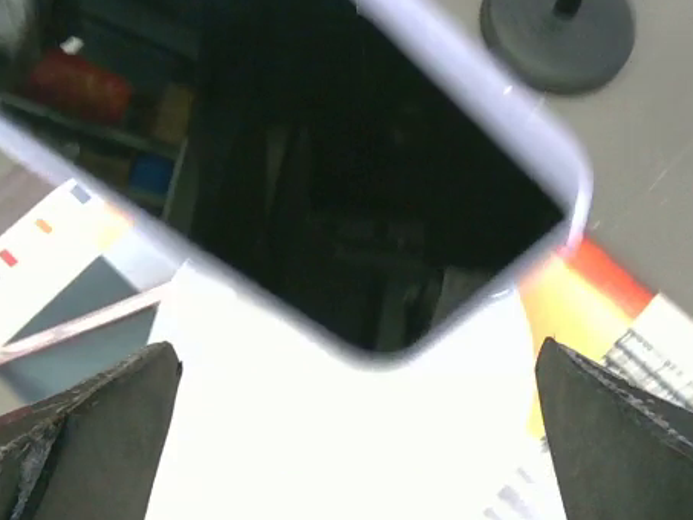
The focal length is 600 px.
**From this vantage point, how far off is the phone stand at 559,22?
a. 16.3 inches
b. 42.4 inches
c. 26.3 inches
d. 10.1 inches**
a.

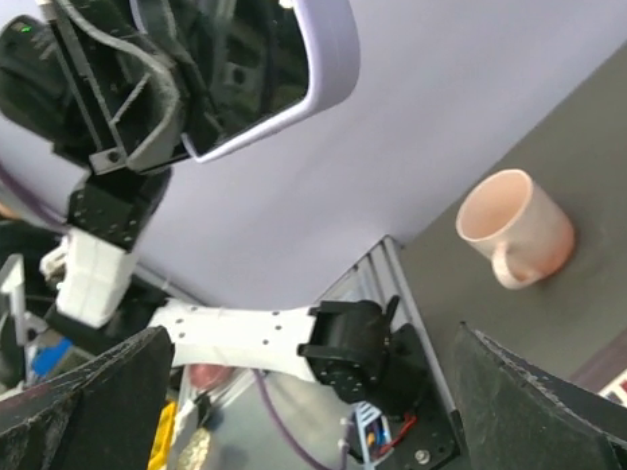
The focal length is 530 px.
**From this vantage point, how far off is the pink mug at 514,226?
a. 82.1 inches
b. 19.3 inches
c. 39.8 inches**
b.

